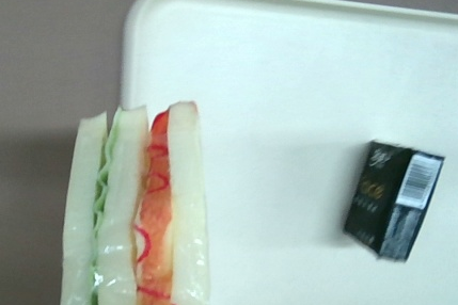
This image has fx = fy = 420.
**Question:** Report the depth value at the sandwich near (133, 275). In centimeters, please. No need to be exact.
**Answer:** Somewhere near 13 cm.

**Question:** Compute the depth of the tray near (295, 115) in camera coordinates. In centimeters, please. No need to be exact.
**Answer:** Looks like 30 cm.

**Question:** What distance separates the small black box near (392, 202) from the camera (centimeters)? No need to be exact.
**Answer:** Roughly 27 cm.

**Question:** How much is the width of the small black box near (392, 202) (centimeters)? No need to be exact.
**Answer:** Something like 5 cm.

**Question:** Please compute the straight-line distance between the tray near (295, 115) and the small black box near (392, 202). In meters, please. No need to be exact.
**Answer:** Close to 0.09 m.

